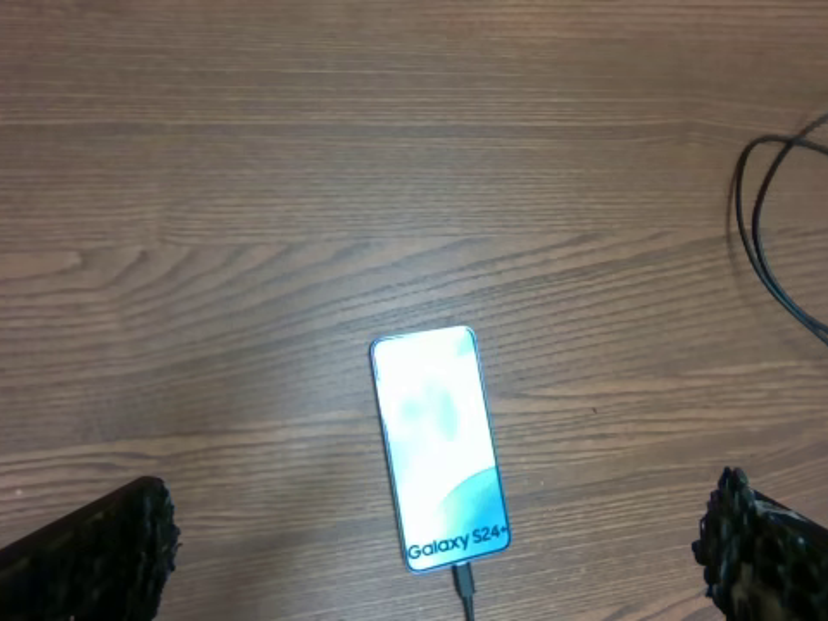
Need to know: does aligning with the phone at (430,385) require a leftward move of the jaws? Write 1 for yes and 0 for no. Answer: 1
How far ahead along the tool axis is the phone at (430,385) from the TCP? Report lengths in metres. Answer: 0.258 metres.
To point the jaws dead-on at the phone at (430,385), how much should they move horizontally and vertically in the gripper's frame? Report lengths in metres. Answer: 0.012 metres left, then 0.146 metres down.
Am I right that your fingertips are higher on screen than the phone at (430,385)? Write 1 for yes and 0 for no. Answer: 0.
